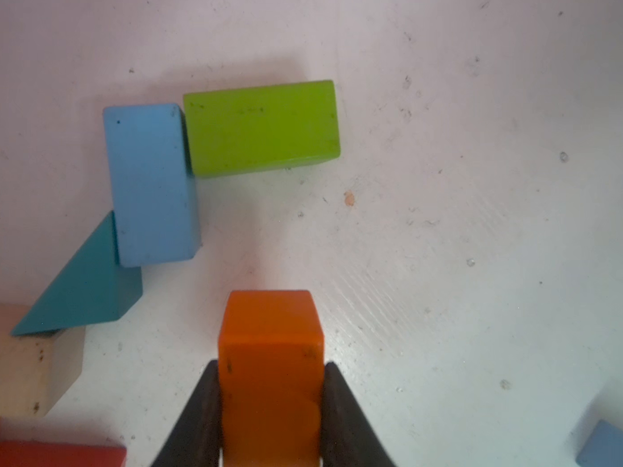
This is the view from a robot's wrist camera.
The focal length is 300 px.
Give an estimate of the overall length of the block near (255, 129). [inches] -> That's around 2 in.
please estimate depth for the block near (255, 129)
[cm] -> 12 cm.
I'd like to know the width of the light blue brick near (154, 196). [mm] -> 30 mm
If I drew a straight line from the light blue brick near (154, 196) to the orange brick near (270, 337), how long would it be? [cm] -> approx 7 cm
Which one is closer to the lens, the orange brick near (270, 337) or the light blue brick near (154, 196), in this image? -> The orange brick, by the look of it.
